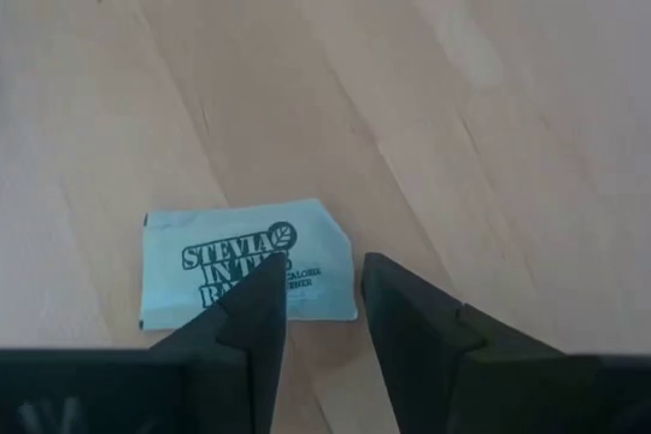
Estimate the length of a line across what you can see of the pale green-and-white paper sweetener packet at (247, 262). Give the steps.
Physical size: about 5.7 cm
Opposite edges: (143, 268), (350, 258)
Size in pixels = sqrt((350 - 143)^2 + (268 - 258)^2) = 207 px
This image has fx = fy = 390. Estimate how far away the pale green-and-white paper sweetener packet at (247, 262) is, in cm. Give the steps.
Distance = focal length * physical size / size in pixels = 390 * 5.7 / 207 = 10.7 cm
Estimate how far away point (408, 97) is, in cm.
11.2
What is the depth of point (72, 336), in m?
0.109
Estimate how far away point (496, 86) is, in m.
0.110
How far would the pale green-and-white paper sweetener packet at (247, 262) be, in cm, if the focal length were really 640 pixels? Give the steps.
Distance = focal length * physical size / size in pixels = 640 * 5.7 / 207 = 17.6 cm
